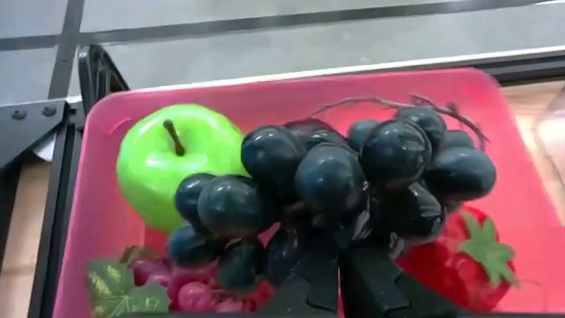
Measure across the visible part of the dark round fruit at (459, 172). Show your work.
Physical size ≈ 1.8 cm
Edge pixels: (459, 147), (459, 201)
Size in the image = 201 − 147 = 54 px
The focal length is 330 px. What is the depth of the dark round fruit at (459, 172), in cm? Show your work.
Distance = focal length × physical size / size in the image = 330 × 1.8 / 54 = 11.0 cm
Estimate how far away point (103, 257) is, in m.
0.170
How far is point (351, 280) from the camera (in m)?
0.083
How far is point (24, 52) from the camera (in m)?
1.373
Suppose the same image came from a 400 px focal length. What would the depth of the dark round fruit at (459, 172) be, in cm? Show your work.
Distance = focal length × physical size / size in the image = 400 × 1.8 / 54 = 13.3 cm
